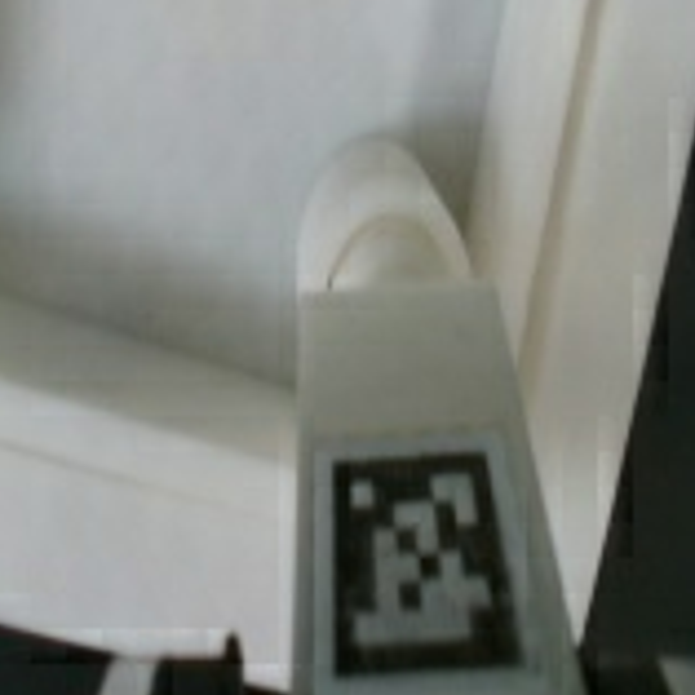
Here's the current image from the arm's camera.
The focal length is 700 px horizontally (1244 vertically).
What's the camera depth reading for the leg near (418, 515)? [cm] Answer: 7.4
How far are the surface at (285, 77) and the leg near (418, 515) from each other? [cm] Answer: 8.6
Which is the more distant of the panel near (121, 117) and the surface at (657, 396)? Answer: surface at (657, 396)
